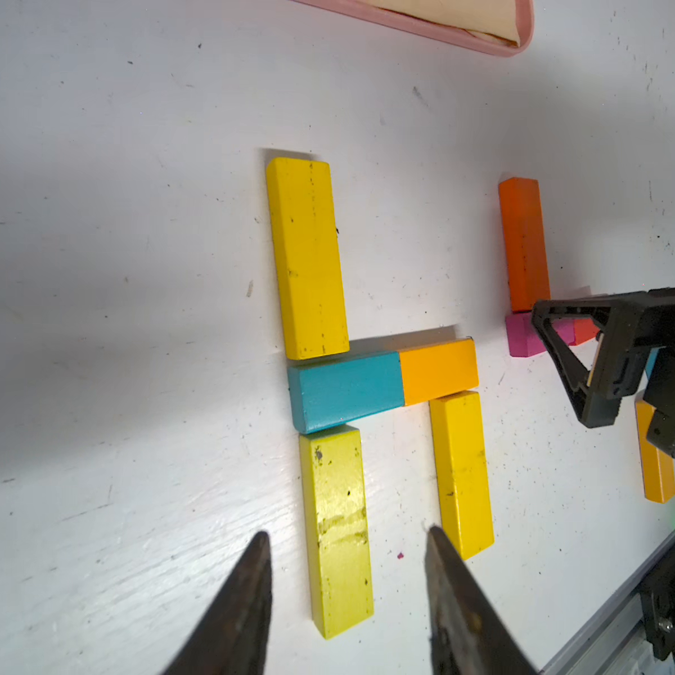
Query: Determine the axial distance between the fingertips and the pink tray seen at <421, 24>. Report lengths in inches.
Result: About 8.7 inches
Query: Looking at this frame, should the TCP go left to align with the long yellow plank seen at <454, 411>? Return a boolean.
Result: False
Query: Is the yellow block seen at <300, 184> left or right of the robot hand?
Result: Left
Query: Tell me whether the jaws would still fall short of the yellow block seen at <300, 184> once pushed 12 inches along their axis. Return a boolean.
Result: False
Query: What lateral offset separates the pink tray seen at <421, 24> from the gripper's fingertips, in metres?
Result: Right 0.046 metres
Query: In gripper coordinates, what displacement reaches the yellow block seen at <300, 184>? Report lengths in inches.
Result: Left 0.8 inches, then up 2.5 inches, then forward 5.1 inches
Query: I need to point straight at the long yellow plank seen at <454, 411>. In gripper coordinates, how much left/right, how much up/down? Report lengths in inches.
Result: Right 2.6 inches, then down 2.2 inches
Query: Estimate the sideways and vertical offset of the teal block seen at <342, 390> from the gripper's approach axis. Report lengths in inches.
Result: Left 0.1 inches, then down 0.9 inches
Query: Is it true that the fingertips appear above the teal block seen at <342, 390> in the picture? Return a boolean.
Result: False
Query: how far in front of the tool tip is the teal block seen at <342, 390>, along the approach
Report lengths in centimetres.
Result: About 9.3 centimetres
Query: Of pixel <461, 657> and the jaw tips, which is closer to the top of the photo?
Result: The jaw tips
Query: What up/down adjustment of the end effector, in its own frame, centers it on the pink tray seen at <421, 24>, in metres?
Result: Up 0.140 metres
